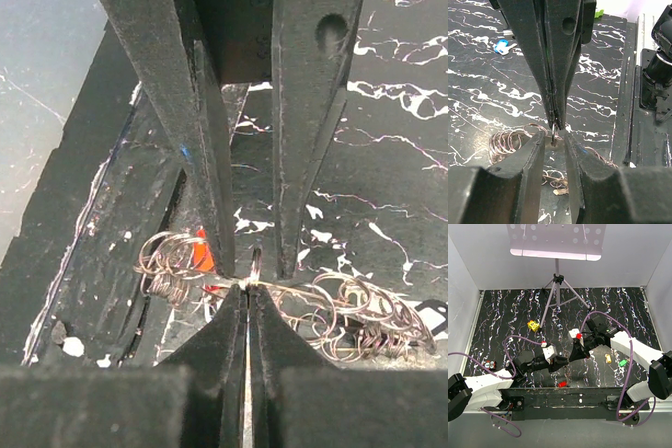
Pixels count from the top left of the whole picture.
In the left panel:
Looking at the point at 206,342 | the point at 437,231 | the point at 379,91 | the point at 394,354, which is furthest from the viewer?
the point at 379,91

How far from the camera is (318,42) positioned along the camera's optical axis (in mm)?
106

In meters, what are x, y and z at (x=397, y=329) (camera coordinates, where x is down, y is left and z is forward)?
(0.063, -0.103, 0.248)

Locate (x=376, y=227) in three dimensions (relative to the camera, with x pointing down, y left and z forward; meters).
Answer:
(0.002, -0.106, 0.291)

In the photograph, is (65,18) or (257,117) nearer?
(257,117)

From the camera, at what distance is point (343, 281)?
0.281 m

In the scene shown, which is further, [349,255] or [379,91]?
[379,91]

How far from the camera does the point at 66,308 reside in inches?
13.01

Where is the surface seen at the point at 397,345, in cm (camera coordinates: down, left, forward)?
(7.4, -10.6, 25.2)

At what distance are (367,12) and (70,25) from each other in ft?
0.898

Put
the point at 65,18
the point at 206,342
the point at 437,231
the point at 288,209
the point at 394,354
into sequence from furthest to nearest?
1. the point at 65,18
2. the point at 437,231
3. the point at 394,354
4. the point at 288,209
5. the point at 206,342

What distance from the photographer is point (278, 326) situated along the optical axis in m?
0.102

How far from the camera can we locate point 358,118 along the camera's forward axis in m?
0.320

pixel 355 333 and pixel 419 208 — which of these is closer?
pixel 355 333

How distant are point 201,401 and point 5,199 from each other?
0.381 meters

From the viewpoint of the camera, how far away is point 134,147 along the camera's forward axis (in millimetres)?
363

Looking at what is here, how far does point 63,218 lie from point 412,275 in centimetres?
26.8

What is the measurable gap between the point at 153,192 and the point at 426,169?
8.09 inches

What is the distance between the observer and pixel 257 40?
5.80 inches

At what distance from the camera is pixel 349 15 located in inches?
3.99

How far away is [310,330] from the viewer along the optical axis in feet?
0.888

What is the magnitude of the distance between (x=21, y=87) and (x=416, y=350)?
399 millimetres

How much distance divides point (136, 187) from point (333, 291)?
175mm
